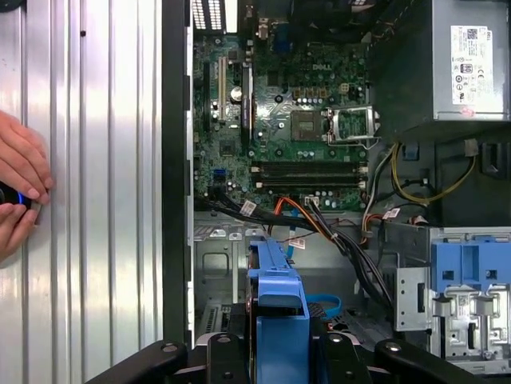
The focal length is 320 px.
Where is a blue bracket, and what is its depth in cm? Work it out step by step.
Location: (476, 263)
Edge pixels: (470, 241), (471, 286)
Apparent size = √((471 − 470)² + (286 − 241)²) = 45 px
Physical size ≈ 4.4 cm
Depth = focal length × physical size ÷ apparent size = 320 × 4.4 ÷ 45 = 31.3 cm
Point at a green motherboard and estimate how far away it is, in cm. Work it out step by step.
Location: (302, 83)
Edge pixels: (277, 196), (282, 52)
Apparent size = √((282 − 277)² + (196 − 52)²) = 144 px
Physical size ≈ 20.3 cm
Depth = focal length × physical size ÷ apparent size = 320 × 20.3 ÷ 144 = 45.1 cm
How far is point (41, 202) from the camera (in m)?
0.43
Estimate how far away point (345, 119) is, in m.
0.45
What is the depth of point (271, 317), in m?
0.12
